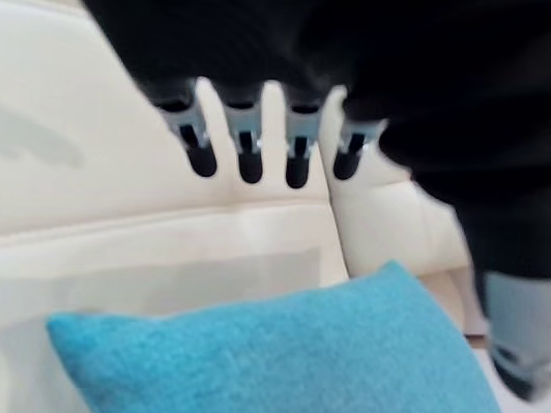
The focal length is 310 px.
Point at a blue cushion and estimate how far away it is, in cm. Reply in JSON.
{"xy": [294, 389], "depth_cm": 12.3}
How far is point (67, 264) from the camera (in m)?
0.225
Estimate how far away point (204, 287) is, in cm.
30.7
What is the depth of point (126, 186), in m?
0.266
